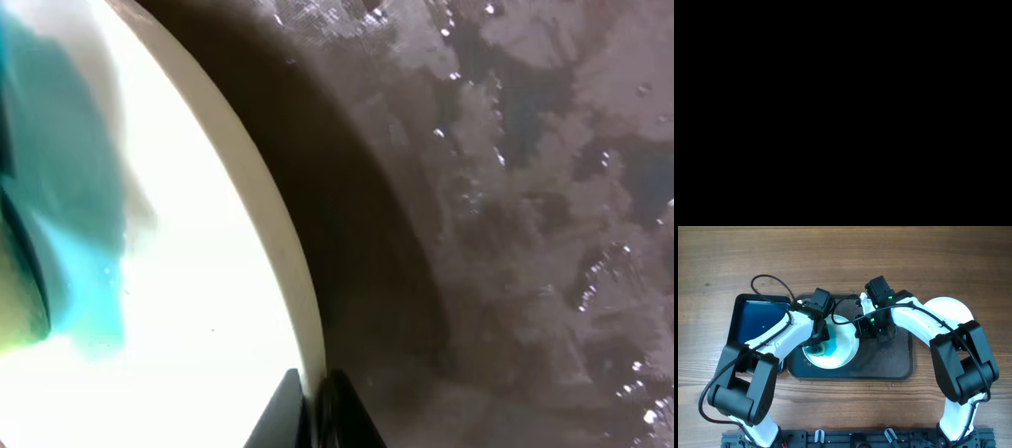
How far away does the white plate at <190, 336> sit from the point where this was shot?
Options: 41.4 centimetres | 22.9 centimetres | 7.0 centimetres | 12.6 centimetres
12.6 centimetres
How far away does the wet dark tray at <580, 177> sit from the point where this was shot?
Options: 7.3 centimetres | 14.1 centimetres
7.3 centimetres
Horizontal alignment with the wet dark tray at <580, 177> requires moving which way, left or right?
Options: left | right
right
